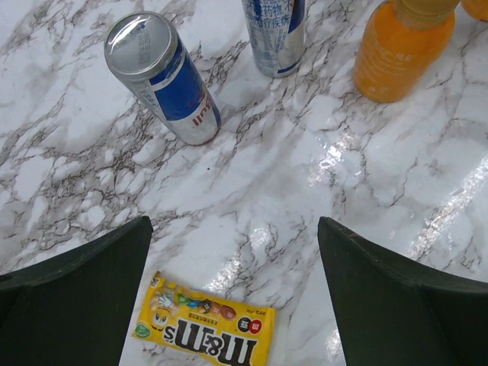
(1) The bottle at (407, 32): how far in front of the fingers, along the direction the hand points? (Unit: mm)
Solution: 142 mm in the pointing direction.
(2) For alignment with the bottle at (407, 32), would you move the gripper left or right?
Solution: The answer is right.
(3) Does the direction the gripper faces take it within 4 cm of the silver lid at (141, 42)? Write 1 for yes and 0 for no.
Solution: 0
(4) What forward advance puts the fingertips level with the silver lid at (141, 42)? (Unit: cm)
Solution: Still 11.3 cm.
